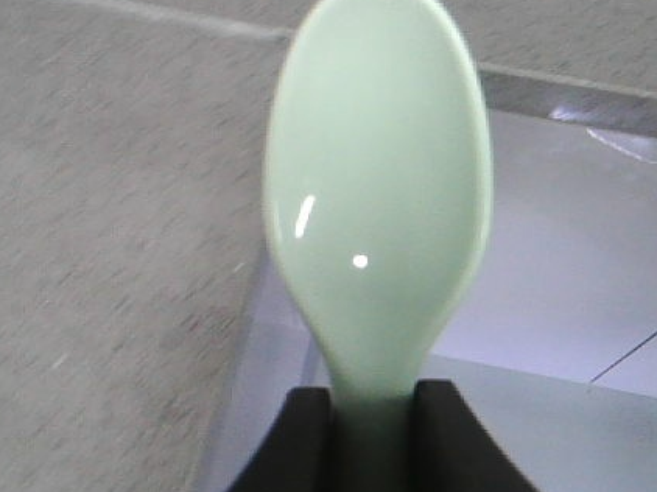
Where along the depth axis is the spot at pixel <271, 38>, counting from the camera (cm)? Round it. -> Approximately 50 centimeters.
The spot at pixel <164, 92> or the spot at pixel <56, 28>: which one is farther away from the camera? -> The spot at pixel <56, 28>.
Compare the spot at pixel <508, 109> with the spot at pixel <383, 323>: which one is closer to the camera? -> The spot at pixel <383, 323>.
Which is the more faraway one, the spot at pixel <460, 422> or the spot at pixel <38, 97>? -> The spot at pixel <38, 97>.
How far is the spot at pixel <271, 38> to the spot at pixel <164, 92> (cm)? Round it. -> Approximately 11 centimeters.
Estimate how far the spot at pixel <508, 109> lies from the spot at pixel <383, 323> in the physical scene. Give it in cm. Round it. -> Approximately 37 centimeters.
